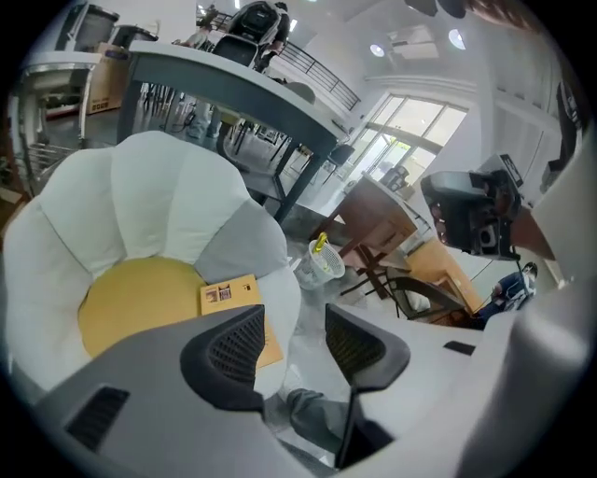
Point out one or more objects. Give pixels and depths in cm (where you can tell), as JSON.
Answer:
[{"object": "flower cushion", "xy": [159, 201]}, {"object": "book", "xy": [242, 298], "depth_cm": 41.5}]

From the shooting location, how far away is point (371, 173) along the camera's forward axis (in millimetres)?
4847

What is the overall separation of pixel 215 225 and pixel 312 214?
0.905 m

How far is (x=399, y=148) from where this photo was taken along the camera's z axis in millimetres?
4020

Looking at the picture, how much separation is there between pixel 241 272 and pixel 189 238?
0.214 meters

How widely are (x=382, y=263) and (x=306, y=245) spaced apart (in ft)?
3.724

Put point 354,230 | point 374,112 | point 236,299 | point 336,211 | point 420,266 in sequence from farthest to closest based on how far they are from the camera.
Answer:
point 374,112 → point 420,266 → point 336,211 → point 354,230 → point 236,299

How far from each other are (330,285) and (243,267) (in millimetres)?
897

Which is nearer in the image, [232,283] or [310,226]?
[232,283]

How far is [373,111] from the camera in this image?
4584 mm

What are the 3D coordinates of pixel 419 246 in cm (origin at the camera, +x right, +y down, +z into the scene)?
(306.5, 29.4, 289.6)

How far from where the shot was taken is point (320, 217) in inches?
50.43

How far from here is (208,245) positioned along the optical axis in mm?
453

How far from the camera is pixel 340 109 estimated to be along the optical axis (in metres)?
4.828

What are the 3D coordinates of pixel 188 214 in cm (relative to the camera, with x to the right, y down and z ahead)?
(-35.6, -6.9, 40.0)

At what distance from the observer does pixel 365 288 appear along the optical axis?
1.425 m

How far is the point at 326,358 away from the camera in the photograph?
0.677m

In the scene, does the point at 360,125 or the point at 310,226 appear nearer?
the point at 310,226
